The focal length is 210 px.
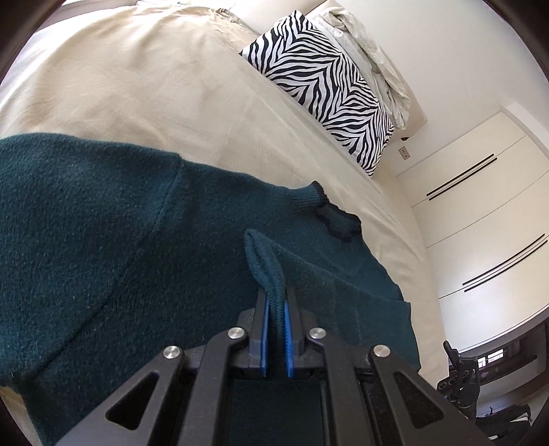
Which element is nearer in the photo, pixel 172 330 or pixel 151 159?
pixel 172 330

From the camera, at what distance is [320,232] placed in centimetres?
23.3

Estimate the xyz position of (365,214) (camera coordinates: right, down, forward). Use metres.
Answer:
(0.188, -0.044, 0.401)

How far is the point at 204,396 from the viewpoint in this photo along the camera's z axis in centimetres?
4.6

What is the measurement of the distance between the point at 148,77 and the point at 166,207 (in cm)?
17.9

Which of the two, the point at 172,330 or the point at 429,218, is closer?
the point at 172,330

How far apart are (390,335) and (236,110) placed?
38.7 cm

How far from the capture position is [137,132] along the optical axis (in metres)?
0.123

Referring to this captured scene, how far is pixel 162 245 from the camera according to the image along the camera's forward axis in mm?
105

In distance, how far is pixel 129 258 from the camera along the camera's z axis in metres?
0.088

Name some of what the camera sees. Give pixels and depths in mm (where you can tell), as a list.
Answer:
- zebra-striped pillow (323, 89): 493 mm
- crumpled pale cloth (374, 51)
- dark teal knit sweater (103, 247): 79 mm
- cream bed sheet (137, 86): 136 mm

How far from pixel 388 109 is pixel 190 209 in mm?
906

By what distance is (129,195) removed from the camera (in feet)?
0.326

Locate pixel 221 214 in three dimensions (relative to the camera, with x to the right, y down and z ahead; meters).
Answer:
(-0.037, -0.015, 0.145)

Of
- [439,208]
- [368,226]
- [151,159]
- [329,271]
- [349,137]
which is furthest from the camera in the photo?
[439,208]

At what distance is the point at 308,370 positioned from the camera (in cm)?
6.5

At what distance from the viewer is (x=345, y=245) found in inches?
10.42

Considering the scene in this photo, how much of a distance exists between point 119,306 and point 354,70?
2.579 ft
